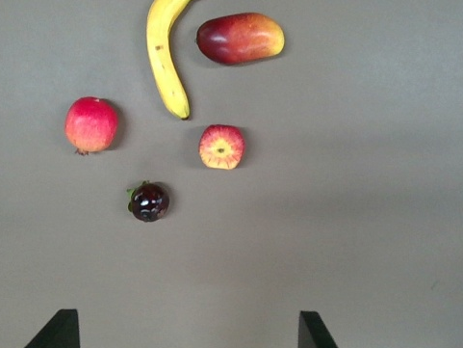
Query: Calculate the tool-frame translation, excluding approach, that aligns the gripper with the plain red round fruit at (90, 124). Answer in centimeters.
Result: left: 16.2, then up: 12.1
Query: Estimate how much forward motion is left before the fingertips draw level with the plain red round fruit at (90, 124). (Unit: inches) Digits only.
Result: 14.7
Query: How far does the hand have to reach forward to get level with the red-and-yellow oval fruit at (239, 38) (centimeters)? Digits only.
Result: 36.4
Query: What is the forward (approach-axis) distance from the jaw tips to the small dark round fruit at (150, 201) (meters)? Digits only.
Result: 0.405
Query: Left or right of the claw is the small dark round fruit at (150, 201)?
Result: left
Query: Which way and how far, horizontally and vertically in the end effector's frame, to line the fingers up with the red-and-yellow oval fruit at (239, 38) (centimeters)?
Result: right: 4.7, then up: 23.6
